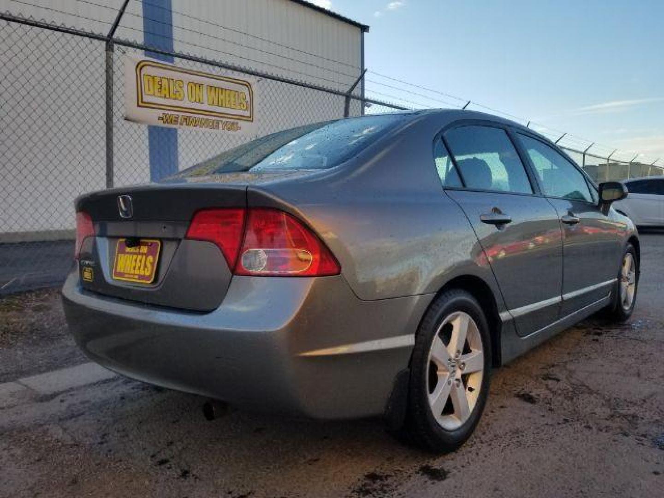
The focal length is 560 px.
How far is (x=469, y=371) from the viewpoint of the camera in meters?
2.62

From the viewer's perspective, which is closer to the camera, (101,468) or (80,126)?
(101,468)

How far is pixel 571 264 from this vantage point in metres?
3.60

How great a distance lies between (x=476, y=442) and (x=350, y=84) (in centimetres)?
1522

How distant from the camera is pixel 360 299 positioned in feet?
6.74

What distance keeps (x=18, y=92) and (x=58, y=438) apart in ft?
31.7

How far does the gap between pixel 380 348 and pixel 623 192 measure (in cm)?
297

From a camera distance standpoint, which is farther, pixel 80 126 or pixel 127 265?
pixel 80 126

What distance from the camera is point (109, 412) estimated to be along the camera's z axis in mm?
3000

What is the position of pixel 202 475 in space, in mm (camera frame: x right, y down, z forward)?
(-538, 942, 2324)

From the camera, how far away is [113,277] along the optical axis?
2.42 metres

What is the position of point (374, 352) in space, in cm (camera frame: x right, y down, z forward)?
(16, 39, 212)

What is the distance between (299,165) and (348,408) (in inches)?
42.7

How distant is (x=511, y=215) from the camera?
298 centimetres

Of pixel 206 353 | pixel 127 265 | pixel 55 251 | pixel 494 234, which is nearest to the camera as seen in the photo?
pixel 206 353

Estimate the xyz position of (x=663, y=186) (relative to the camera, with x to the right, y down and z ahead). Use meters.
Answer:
(8.34, -1.58, 14.05)

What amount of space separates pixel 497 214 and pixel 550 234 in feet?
2.21

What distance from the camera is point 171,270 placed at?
2148 millimetres

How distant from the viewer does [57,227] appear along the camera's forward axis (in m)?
11.1

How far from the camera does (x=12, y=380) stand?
350 cm

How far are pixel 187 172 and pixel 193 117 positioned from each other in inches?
138

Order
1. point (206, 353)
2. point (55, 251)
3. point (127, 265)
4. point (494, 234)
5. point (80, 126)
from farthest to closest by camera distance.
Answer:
1. point (80, 126)
2. point (55, 251)
3. point (494, 234)
4. point (127, 265)
5. point (206, 353)
